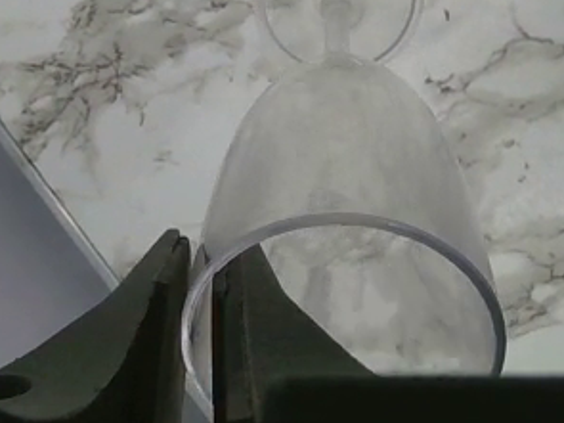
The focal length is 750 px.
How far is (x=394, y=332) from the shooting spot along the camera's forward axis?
0.159m

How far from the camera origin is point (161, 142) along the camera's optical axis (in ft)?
1.517

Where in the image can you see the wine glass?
(341,182)

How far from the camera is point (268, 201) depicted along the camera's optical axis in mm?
136

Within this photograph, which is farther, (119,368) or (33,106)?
(33,106)

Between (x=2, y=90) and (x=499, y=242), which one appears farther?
(x=2, y=90)

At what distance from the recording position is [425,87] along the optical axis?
0.401 metres

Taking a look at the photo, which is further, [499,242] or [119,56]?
[119,56]

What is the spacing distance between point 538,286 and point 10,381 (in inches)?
15.03

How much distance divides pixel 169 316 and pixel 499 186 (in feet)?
1.102

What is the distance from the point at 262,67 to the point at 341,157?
0.287 meters

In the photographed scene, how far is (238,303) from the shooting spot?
10.4cm

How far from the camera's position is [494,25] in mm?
380

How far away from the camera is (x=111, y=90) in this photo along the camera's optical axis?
0.461 metres

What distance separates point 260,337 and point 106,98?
0.399 meters

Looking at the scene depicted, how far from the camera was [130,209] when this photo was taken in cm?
48.6

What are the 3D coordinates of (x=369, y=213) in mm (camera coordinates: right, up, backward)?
(15, 0, -131)

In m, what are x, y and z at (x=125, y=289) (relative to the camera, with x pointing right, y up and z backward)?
(-0.023, -0.011, -0.110)
